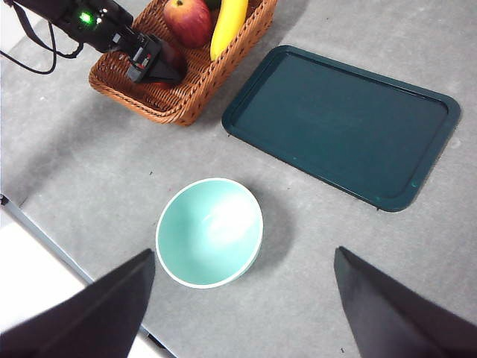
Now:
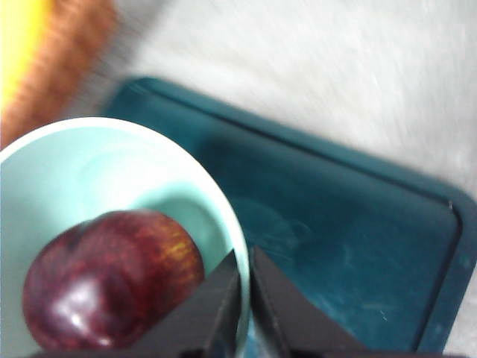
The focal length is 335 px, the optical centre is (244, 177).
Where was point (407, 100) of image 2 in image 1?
[424, 60]
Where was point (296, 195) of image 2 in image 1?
[361, 97]
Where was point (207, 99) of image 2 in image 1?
[319, 55]
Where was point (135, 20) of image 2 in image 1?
[282, 22]
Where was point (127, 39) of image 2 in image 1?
[277, 31]
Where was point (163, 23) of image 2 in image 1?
[297, 24]
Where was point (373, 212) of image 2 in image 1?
[401, 104]
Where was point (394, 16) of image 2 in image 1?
[421, 25]
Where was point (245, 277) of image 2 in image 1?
moved
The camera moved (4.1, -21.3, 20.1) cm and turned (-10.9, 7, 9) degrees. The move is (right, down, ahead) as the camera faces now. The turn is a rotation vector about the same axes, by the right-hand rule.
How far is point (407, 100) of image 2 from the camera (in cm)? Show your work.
In image 1: (424, 60)
Lens distortion: small
Corrected for the turn = (424, 60) rotated by (10.9, -7, -9) degrees = (363, -34)
Shift in y = -34 - 100 = -134 px
Pixels from centre = -34 - 177 = -211 px
Depth = (focal length × move down - pixels from centre × move ahead) / shift = (335 × (-21.3) - (-211) × 20.1) / (-134) = (-7135.5 - (-4241.1)) / (-134) = -2894.4 / (-134) = 21.6 cm
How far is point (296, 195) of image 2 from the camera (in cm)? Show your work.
In image 1: (361, 97)
Lens distortion: small
Corrected for the turn = (361, 97) rotated by (10.9, -7, -9) degrees = (304, 14)
Shift in y = 14 - 195 = -181 px
Pixels from centre = 14 - 177 = -163 px
Depth = (focal length × move down - pixels from centre × move ahead) / shift = (335 × (-21.3) - (-163) × 20.1) / (-181) = (-7135.5 - (-3276.3)) / (-181) = -3859.2 / (-181) = 21.3 cm
